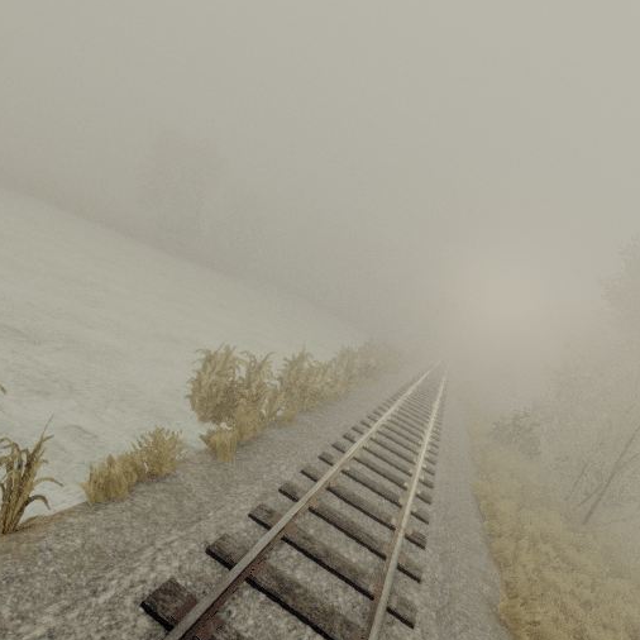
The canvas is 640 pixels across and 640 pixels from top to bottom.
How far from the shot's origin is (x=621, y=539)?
14.0 metres

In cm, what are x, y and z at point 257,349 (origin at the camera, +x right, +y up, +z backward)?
(-298, -151, -1965)

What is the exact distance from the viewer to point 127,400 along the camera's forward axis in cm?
916

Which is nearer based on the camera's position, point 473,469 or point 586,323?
point 473,469

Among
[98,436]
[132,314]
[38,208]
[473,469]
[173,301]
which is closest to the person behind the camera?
[98,436]

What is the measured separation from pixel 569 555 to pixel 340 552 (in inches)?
314

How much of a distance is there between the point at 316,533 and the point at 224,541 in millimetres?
1578

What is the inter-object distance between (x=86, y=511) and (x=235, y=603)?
6.82 ft

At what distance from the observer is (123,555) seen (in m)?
4.20

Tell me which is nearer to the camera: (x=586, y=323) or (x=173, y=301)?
(x=173, y=301)

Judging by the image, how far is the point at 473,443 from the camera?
54.5ft

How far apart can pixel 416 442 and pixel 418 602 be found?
754 cm

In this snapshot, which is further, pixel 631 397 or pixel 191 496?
pixel 631 397

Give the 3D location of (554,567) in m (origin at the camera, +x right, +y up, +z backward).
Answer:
(6.00, -6.33, -9.74)

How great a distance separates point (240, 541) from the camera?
4.91 meters

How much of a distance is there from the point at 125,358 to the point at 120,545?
7.91m

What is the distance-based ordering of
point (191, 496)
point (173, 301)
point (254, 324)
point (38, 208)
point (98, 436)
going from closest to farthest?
point (191, 496) → point (98, 436) → point (173, 301) → point (254, 324) → point (38, 208)

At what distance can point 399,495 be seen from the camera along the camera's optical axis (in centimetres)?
824

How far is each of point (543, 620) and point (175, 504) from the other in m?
6.01

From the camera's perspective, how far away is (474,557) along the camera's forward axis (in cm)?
743

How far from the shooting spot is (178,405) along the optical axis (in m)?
10.1

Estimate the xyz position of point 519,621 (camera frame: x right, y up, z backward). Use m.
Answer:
(3.15, -4.78, -6.00)
